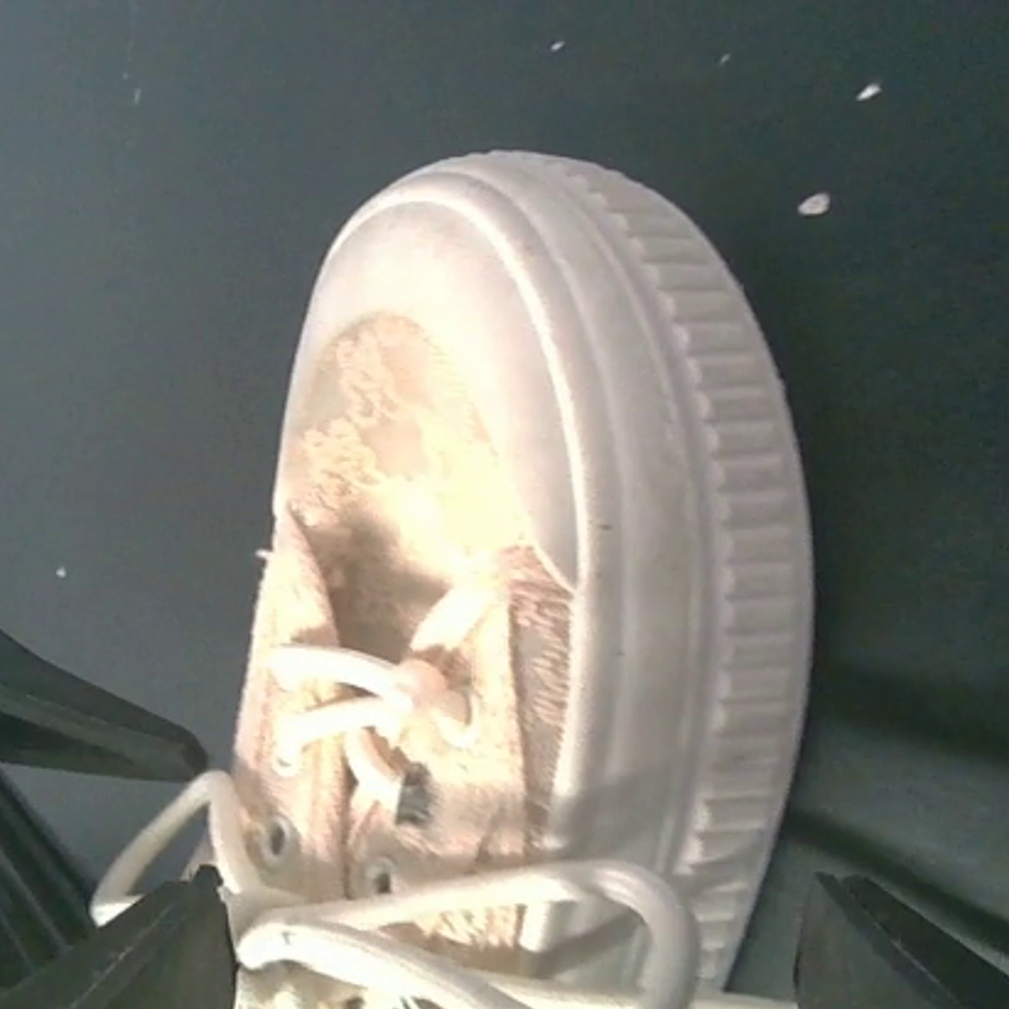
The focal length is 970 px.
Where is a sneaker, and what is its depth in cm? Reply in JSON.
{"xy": [494, 811], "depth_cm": 13.3}
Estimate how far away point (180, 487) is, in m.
0.330
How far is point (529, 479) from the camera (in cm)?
12.9
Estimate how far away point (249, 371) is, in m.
0.296
